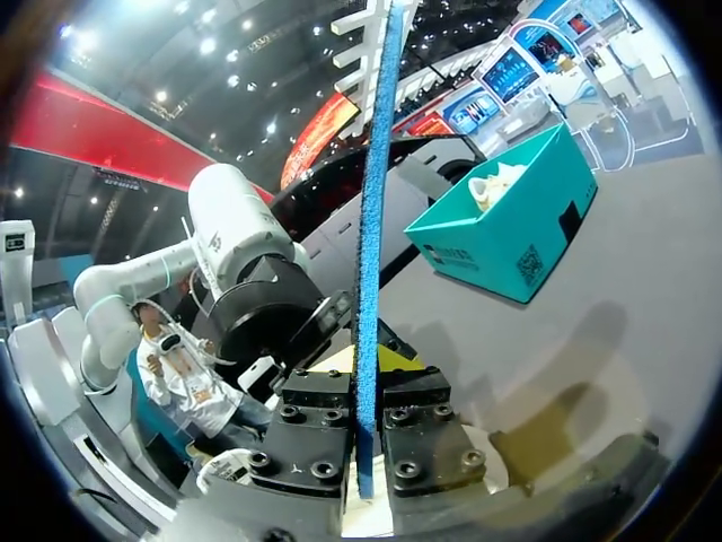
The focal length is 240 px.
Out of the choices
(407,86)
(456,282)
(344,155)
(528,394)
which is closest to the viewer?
(528,394)

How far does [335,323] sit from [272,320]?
0.167ft

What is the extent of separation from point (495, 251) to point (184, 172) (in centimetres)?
616.5

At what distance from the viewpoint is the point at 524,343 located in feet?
0.736

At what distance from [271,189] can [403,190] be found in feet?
14.683

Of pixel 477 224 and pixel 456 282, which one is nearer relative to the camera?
pixel 477 224

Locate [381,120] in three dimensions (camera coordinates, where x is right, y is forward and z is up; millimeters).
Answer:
(6, 73, 49)

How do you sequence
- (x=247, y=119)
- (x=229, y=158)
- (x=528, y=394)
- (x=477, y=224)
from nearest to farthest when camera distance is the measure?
(x=528, y=394) < (x=477, y=224) < (x=247, y=119) < (x=229, y=158)

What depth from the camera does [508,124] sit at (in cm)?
460.5

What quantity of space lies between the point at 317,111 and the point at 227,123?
2475mm

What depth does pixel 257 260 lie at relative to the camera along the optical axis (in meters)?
0.218

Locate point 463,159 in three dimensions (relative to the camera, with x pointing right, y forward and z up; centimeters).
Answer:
(118.9, 258.0, 122.4)

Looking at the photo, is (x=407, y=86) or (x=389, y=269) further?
(x=407, y=86)

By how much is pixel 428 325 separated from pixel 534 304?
21.7 centimetres

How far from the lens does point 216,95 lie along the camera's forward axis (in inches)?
132.16

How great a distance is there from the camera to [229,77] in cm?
320.3

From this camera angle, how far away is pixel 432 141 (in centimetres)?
254.1

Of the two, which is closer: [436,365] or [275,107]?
[436,365]

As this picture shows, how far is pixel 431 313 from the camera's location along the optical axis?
18.35 inches

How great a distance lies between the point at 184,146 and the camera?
12.121 ft

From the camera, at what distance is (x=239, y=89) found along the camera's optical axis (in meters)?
3.623

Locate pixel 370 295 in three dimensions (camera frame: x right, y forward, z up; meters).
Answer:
(0.001, 0.075, -0.011)

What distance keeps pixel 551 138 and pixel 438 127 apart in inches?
266.95
